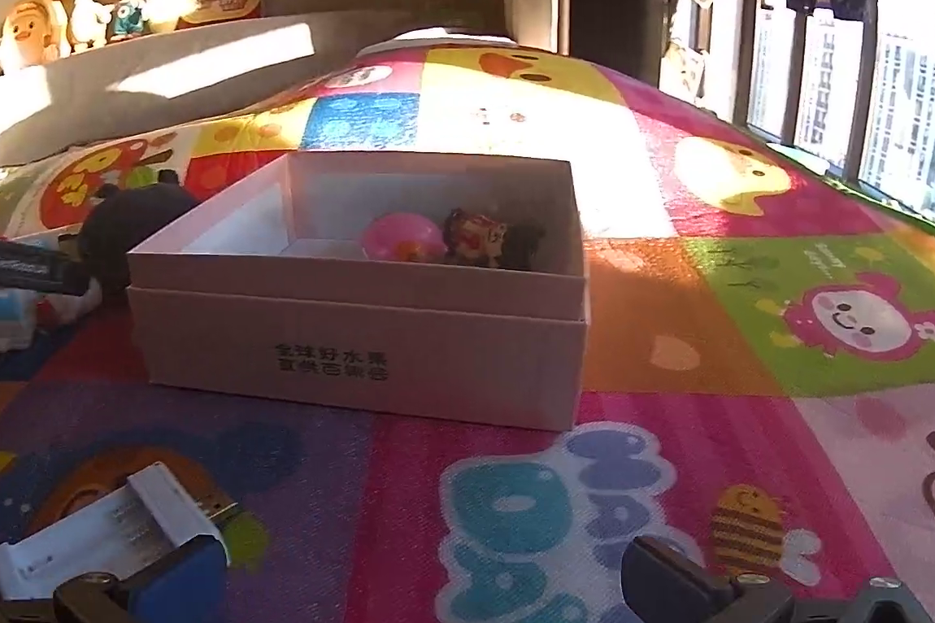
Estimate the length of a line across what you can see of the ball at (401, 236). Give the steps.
Physical size ≈ 4.9 cm
Endpoints: (362, 235), (443, 238)
Size in the image = √((443 − 362)² + (238 − 235)²) = 81 px
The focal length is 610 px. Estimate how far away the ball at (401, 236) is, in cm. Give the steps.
Depth = focal length × physical size ÷ size in the image = 610 × 4.9 ÷ 81 = 36.9 cm
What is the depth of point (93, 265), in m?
0.330
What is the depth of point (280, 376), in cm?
25.2
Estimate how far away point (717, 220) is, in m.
0.423
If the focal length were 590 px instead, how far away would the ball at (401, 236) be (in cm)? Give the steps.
Depth = focal length × physical size ÷ size in the image = 590 × 4.9 ÷ 81 = 35.7 cm
